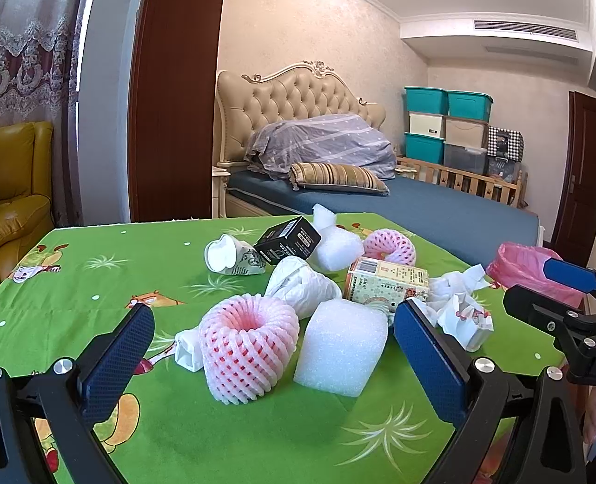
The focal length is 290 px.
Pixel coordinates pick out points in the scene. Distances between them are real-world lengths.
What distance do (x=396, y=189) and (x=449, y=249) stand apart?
3.357 feet

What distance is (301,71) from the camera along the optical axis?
2.179m

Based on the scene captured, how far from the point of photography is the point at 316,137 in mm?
1914

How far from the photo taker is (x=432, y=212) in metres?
1.366

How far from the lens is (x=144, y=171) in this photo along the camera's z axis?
737mm

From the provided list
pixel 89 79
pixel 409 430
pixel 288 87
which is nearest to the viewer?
pixel 409 430

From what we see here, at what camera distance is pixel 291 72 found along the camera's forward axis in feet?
6.996

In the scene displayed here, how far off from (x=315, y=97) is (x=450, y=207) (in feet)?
5.079

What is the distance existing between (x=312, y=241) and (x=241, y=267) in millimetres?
103

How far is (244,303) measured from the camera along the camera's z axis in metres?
0.225

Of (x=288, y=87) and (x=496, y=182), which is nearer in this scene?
(x=288, y=87)

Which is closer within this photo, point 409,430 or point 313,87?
point 409,430

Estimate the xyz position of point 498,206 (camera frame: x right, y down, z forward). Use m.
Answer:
(1.487, -0.234, 1.728)

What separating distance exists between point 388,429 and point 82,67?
5.742 ft

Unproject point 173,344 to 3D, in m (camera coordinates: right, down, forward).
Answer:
(-0.120, 0.103, 0.249)

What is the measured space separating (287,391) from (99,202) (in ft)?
5.132

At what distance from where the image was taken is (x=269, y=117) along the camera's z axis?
2.111m

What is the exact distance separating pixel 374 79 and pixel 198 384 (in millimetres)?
3489

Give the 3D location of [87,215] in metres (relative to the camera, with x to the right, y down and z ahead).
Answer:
(-1.169, -0.131, 1.281)

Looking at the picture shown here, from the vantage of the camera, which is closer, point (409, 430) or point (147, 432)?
point (147, 432)

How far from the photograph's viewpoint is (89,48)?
0.936m

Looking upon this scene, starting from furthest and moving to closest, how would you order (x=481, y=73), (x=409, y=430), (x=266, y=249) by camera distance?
(x=481, y=73) > (x=266, y=249) > (x=409, y=430)

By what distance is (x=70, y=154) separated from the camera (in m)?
1.222
